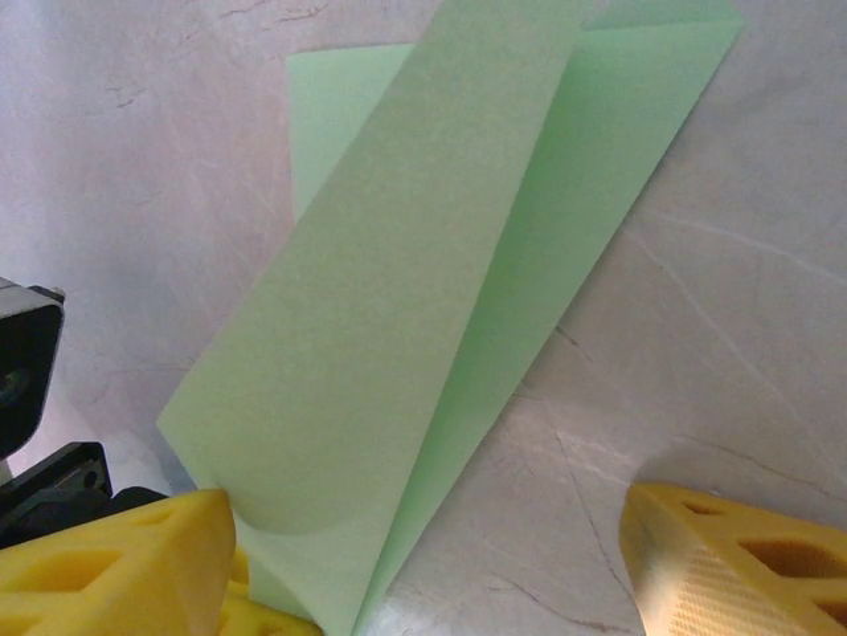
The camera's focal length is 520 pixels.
What advance is still needed to bring the fingertips level with the paper at pixel (339, 404)?
Answer:
0.013 m
Before approaching the paper at pixel (339, 404), how far must I move horizontally and vertically to be lined up?
Answer:
left: 0.016 m and up: 0.015 m
